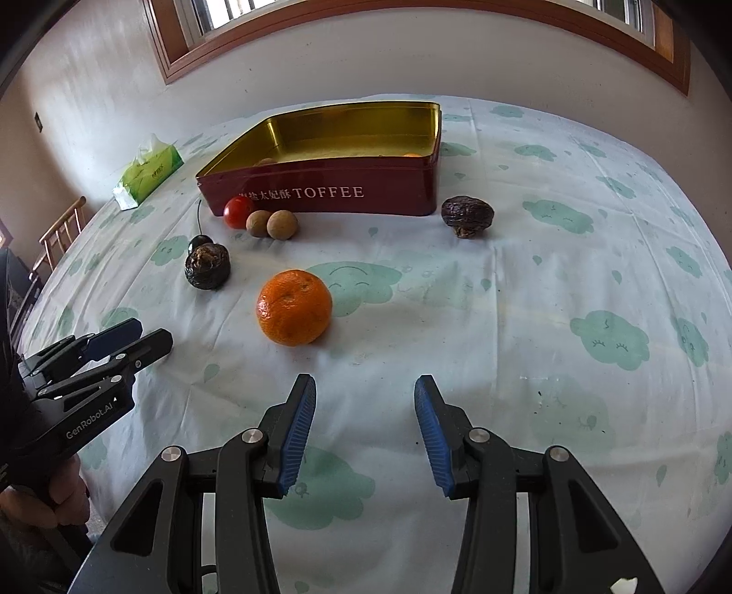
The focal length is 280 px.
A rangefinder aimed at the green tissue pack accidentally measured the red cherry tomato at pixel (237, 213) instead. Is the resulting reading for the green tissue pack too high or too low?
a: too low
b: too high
a
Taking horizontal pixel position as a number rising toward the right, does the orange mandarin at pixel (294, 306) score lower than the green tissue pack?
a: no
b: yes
a
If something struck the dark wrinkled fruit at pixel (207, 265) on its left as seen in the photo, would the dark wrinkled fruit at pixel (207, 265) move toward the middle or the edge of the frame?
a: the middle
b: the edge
a
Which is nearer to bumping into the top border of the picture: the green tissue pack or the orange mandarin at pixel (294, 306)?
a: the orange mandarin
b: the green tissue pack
b
